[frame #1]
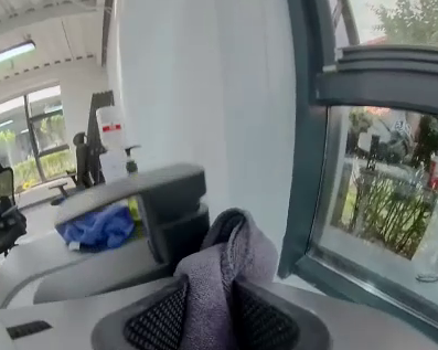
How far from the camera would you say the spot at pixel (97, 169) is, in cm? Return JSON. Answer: {"estimate_cm": 189}
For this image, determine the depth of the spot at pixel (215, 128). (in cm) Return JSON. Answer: {"estimate_cm": 30}
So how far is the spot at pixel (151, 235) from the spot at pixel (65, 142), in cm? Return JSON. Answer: {"estimate_cm": 435}
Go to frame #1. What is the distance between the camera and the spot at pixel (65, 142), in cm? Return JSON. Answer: {"estimate_cm": 284}
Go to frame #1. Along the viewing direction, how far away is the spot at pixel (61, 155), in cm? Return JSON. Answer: {"estimate_cm": 281}
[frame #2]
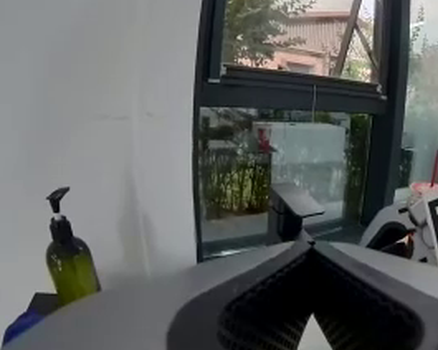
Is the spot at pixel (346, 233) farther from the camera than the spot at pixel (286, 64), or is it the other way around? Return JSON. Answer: {"estimate": "spot at pixel (346, 233)"}
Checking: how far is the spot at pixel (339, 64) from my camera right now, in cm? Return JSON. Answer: {"estimate_cm": 80}
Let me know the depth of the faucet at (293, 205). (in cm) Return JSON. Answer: {"estimate_cm": 31}
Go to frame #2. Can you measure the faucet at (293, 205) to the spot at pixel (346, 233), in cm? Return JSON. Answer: {"estimate_cm": 89}
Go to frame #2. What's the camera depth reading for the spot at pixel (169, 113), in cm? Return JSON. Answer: {"estimate_cm": 43}
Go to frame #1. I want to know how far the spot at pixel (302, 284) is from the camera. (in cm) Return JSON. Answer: {"estimate_cm": 49}
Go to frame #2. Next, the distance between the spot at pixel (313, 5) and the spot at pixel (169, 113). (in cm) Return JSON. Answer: {"estimate_cm": 70}
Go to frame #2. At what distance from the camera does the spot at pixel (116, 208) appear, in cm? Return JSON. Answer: {"estimate_cm": 47}
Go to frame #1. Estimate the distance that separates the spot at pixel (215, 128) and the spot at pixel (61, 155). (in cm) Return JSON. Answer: {"estimate_cm": 425}
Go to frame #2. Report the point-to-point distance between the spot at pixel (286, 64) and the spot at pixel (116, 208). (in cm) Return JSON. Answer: {"estimate_cm": 66}
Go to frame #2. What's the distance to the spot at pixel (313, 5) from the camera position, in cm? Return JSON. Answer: {"estimate_cm": 72}
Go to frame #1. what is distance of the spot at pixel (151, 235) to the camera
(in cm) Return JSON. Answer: {"estimate_cm": 10}
